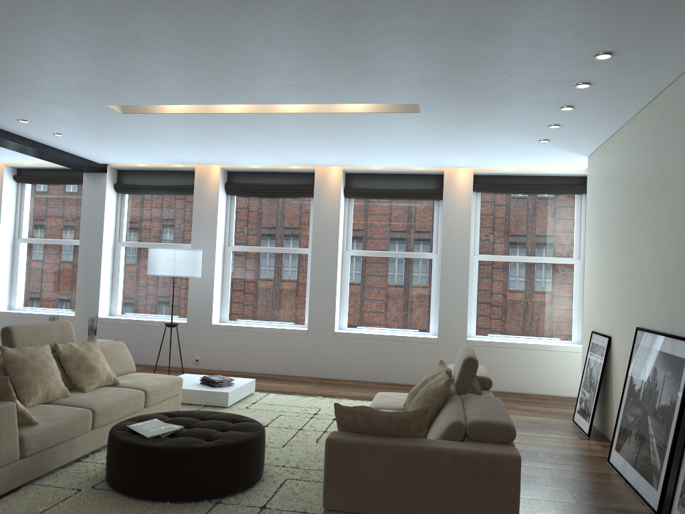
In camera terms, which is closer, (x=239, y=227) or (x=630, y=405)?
(x=630, y=405)

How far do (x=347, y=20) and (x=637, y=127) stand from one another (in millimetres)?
3035

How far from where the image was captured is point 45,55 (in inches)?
175

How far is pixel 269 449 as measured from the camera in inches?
190

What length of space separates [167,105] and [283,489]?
3.90 m

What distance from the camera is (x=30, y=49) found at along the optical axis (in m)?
4.34

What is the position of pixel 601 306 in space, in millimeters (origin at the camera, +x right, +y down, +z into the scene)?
(2692, 519, 6177)

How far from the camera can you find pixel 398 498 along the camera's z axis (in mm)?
3039

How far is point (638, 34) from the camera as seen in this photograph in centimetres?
362

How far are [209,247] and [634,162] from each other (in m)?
5.83

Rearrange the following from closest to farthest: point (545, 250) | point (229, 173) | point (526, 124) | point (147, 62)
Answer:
1. point (147, 62)
2. point (526, 124)
3. point (545, 250)
4. point (229, 173)

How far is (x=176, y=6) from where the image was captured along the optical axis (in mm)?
3524

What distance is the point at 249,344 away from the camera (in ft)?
28.3

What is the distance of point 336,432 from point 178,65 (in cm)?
301

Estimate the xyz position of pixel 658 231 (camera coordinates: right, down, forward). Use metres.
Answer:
(2.44, -0.20, 4.59)

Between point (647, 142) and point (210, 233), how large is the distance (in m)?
5.97

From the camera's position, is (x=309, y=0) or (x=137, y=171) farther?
(x=137, y=171)

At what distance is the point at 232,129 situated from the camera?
646 cm

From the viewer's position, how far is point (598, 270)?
20.8ft

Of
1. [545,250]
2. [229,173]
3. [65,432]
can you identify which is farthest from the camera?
[229,173]

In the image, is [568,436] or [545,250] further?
[545,250]

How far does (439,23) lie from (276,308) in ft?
19.6

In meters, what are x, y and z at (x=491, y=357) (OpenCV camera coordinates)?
(2.02, 1.37, 8.05)
